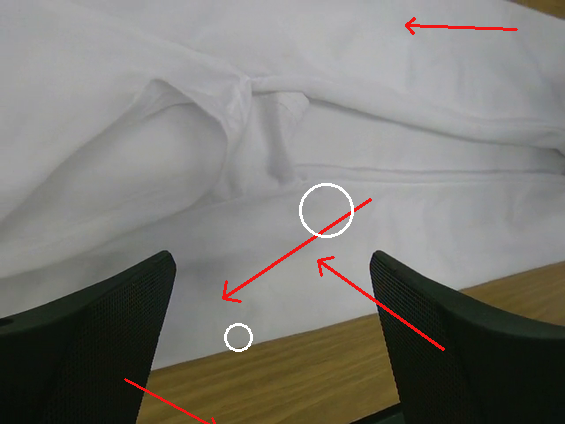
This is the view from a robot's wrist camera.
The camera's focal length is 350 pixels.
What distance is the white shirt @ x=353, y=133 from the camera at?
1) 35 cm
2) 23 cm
2) 23 cm
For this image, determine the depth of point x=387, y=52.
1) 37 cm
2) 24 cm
2) 24 cm
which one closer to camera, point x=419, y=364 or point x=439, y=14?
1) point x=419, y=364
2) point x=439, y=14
1) point x=419, y=364
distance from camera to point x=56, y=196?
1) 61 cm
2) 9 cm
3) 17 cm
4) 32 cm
3) 17 cm
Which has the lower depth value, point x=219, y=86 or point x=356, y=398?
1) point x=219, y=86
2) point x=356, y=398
1) point x=219, y=86
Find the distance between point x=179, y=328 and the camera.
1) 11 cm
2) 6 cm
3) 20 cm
3) 20 cm
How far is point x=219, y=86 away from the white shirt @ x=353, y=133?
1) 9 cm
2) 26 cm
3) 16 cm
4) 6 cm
1) 9 cm
